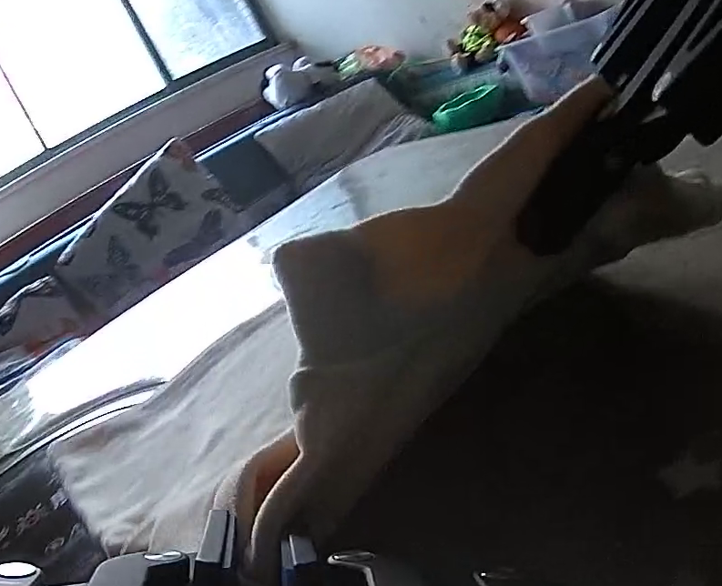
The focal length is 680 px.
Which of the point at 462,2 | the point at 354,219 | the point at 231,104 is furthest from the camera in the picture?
the point at 231,104

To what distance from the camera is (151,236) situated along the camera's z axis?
2.053 meters

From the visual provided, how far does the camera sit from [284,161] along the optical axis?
7.885ft

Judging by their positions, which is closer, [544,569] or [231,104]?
[544,569]

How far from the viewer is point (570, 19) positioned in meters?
2.003

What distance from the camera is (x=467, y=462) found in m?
0.224

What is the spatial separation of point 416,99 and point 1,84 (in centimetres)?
180.2

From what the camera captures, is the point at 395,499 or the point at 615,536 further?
the point at 395,499

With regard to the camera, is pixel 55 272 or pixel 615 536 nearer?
pixel 615 536

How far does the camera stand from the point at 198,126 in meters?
3.033

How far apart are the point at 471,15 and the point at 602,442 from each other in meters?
2.510

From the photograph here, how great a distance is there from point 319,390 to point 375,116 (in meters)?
2.454

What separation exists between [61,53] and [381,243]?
313.8cm

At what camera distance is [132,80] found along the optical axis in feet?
9.775

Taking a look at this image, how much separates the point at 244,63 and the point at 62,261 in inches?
65.40

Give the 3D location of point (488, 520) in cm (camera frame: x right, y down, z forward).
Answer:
(4.0, 6.7, 19.4)

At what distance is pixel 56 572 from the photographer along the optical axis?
276mm

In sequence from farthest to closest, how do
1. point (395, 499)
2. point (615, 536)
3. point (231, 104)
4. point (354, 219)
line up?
point (231, 104)
point (354, 219)
point (395, 499)
point (615, 536)

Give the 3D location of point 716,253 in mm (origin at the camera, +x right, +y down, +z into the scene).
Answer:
(160, -21, 275)

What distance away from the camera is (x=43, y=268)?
1969 mm

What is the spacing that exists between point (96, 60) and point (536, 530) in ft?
10.459

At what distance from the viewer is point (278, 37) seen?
337.5 cm

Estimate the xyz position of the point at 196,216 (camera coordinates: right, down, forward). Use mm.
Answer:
(-524, -253, 2138)
